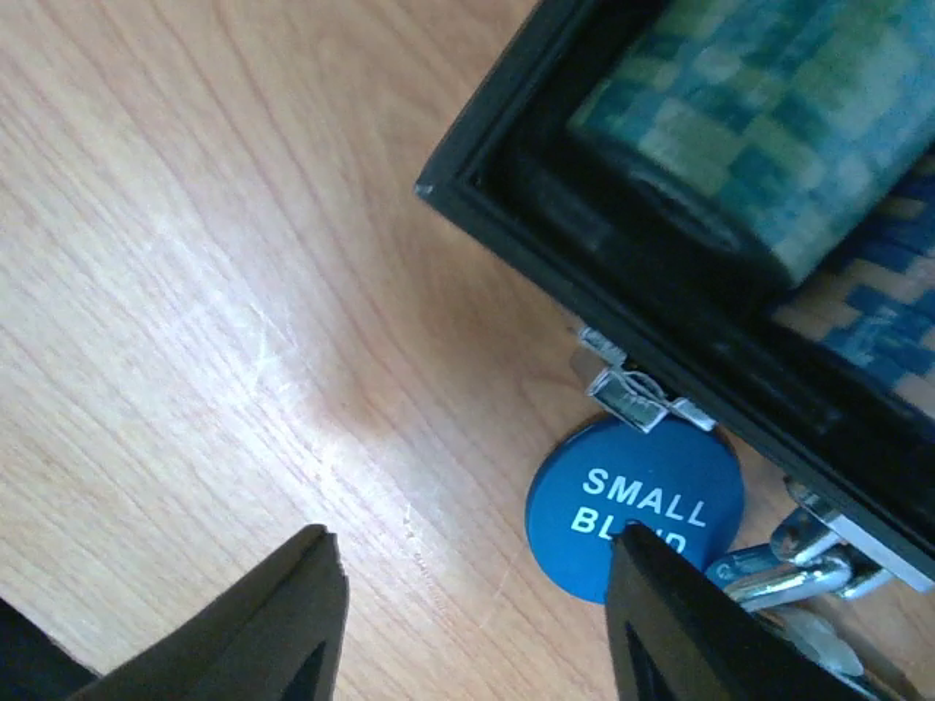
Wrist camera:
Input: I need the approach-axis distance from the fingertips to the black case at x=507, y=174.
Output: 7 mm
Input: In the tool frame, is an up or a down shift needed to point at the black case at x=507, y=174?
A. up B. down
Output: A
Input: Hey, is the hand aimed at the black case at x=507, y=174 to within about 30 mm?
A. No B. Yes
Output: A
